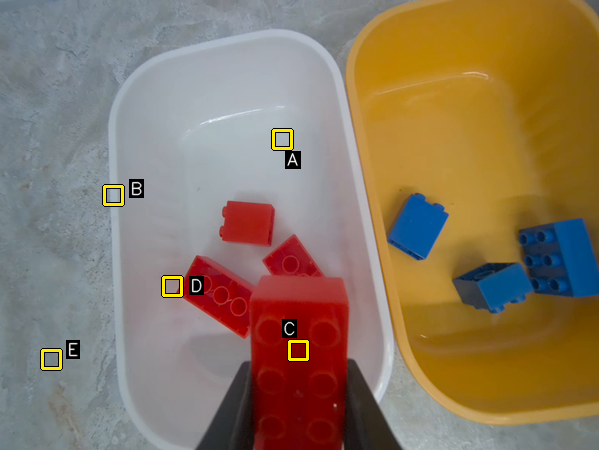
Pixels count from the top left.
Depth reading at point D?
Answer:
0.205 m.
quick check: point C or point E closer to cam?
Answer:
Point C.
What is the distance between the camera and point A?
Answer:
0.229 m.
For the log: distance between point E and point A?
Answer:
0.273 m.
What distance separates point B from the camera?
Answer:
0.165 m.
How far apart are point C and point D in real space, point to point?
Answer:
0.165 m.
